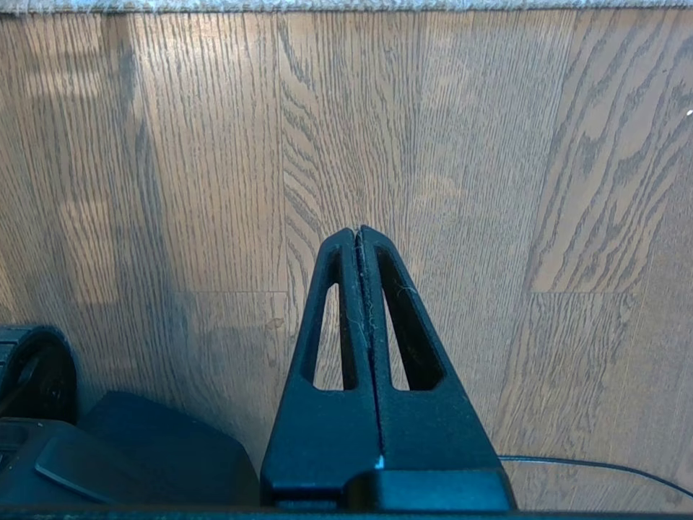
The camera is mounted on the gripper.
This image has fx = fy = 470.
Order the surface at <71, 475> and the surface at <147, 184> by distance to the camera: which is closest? surface at <71, 475>
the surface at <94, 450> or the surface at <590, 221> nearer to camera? surface at <94, 450>
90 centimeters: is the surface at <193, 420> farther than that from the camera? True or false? False.
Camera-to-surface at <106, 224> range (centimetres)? 46.1
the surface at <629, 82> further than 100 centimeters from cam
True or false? False.
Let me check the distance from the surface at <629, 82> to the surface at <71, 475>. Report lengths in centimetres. 54.8
